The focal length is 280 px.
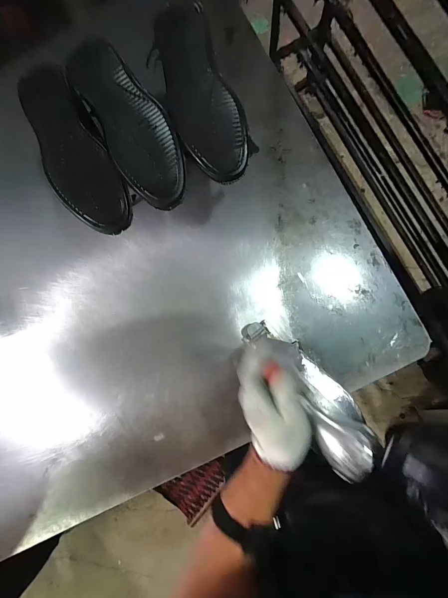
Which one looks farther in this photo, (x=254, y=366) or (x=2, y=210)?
(x=2, y=210)

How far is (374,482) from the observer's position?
0.426 metres

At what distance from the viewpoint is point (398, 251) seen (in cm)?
123.1

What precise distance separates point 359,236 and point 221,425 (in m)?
0.483

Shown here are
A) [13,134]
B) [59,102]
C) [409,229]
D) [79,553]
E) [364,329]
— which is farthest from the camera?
[79,553]

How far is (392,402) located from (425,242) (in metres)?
0.700

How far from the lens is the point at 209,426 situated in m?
0.581

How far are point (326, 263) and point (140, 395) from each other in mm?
480

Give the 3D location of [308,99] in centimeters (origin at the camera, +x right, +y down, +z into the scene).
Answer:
(40.1, -95.2, 133.6)

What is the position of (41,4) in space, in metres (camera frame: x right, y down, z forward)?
(-0.867, -1.396, 1.329)

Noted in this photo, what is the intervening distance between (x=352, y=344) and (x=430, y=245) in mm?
765

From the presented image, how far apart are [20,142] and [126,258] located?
1.231 ft

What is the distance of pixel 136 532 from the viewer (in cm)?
135.3

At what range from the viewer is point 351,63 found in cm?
97.2

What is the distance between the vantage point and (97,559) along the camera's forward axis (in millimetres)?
1321

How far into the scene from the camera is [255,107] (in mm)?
584

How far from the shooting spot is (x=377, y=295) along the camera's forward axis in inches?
22.27

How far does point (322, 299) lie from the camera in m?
0.575

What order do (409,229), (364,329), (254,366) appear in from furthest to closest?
(409,229) > (364,329) > (254,366)

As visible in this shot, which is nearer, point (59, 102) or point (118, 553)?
point (59, 102)

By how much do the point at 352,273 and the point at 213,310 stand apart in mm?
296

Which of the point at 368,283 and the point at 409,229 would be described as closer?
the point at 368,283

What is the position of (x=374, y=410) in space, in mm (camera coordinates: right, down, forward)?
(681, 501, 1265)
